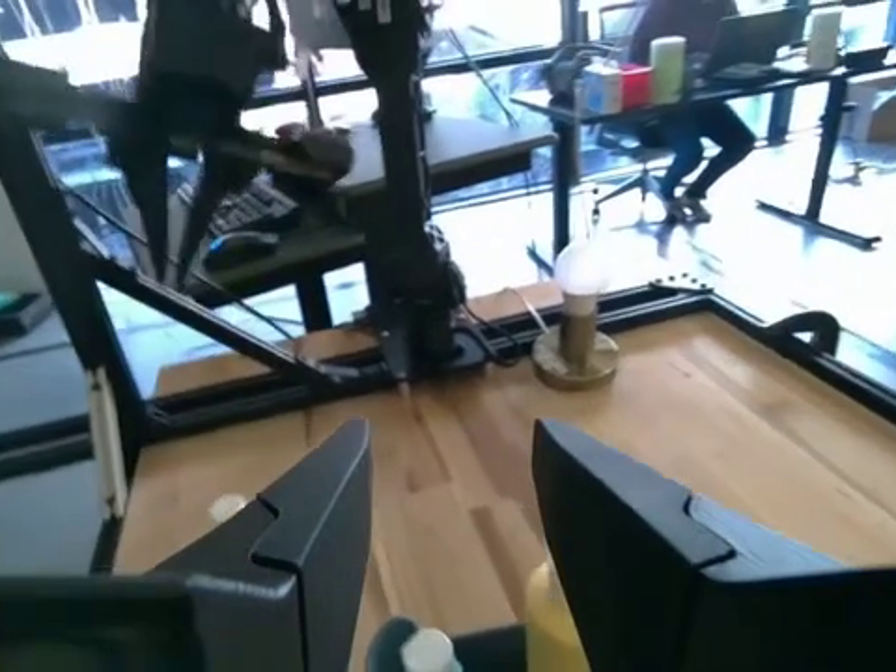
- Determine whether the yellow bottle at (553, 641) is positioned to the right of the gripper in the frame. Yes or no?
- Yes.
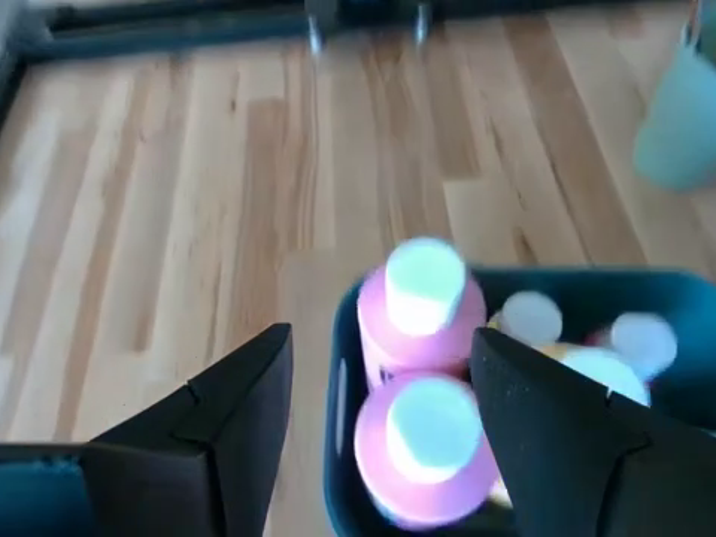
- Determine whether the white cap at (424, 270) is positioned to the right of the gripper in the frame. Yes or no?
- Yes.
